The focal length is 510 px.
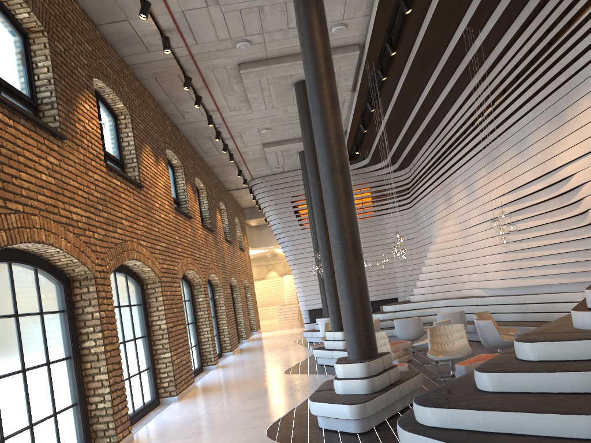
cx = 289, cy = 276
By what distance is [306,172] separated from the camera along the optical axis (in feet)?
52.5

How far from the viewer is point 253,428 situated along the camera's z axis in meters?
6.47

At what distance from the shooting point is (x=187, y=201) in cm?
1269

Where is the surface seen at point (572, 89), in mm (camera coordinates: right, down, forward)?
(3825, -2530, 6886)

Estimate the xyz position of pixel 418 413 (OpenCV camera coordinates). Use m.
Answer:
(1.09, 1.15, 4.28)

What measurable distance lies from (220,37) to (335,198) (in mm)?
4427

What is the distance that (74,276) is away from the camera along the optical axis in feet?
20.9

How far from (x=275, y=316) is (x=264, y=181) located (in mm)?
19089

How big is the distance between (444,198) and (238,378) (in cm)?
723

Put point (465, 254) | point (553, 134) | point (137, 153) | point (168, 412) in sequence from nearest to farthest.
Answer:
1. point (553, 134)
2. point (168, 412)
3. point (137, 153)
4. point (465, 254)

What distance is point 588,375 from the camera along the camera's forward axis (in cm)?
380

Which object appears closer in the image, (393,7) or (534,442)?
(534,442)

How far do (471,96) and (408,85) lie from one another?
4.42 ft

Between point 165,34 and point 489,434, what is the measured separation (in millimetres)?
7739

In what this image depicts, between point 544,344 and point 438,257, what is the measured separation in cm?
965

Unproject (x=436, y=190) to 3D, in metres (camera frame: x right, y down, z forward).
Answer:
(4.07, -2.41, 14.15)

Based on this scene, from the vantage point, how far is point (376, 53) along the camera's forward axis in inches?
385

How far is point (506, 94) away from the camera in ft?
29.3

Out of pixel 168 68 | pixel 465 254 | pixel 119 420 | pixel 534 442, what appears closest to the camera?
pixel 534 442

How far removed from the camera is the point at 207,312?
13002 millimetres

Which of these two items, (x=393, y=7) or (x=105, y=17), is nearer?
(x=105, y=17)

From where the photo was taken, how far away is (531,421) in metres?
3.59
